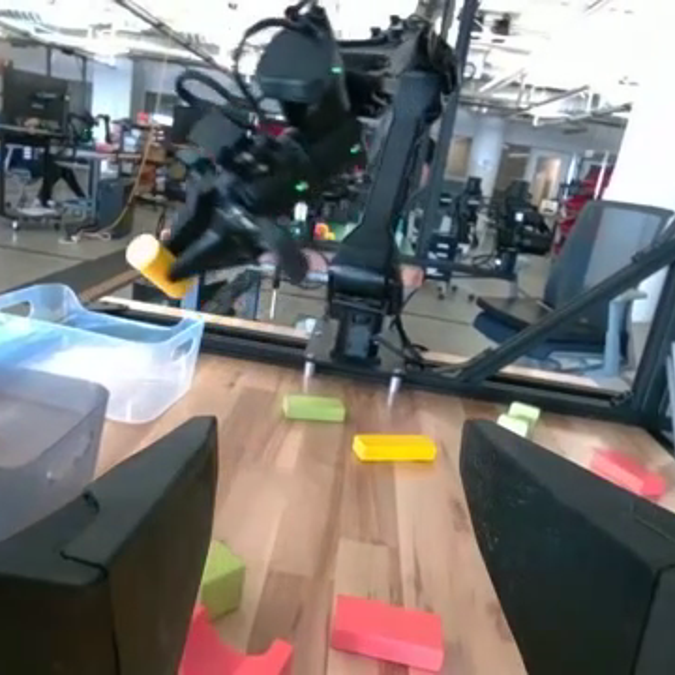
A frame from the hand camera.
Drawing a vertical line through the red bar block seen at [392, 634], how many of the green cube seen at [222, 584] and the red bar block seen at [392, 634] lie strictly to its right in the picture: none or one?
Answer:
none
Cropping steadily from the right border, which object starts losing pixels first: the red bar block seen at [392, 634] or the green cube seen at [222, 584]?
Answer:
the red bar block
